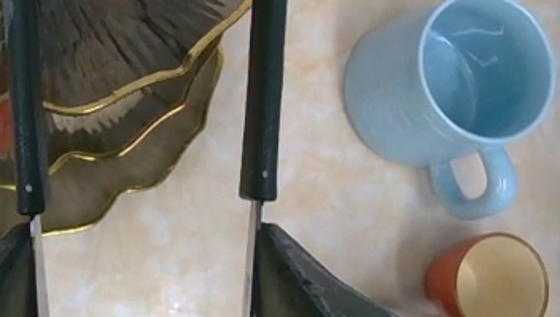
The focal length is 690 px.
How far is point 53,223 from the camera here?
367 millimetres

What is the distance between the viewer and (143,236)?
421mm

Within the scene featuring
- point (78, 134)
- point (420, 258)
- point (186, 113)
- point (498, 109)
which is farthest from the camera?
point (420, 258)

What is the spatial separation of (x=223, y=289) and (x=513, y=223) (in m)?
0.216

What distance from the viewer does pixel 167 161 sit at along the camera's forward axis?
1.298 ft

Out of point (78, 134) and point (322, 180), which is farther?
point (322, 180)

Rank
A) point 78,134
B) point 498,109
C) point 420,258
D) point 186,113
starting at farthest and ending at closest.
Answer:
point 420,258 → point 498,109 → point 186,113 → point 78,134

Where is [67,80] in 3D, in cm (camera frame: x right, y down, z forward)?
(-5.6, -2.1, 17.6)

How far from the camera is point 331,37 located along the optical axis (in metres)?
0.483

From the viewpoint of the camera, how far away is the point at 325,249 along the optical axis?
1.521ft

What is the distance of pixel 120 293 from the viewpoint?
41.3 cm

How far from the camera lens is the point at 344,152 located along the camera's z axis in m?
0.476

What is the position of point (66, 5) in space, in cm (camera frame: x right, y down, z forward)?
(-5.9, -4.2, 18.2)

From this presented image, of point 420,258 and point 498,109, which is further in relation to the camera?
point 420,258

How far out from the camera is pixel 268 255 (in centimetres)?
12.7

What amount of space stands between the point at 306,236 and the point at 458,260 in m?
0.093

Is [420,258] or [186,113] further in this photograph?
[420,258]

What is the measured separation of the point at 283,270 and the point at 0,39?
110 mm

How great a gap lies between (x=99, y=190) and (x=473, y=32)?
251 mm

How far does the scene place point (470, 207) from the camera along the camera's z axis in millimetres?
452

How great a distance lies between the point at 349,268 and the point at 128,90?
1.029 feet

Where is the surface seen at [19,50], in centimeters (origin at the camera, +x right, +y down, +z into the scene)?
(-4.8, -2.0, 12.2)

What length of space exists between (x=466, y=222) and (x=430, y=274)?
54mm
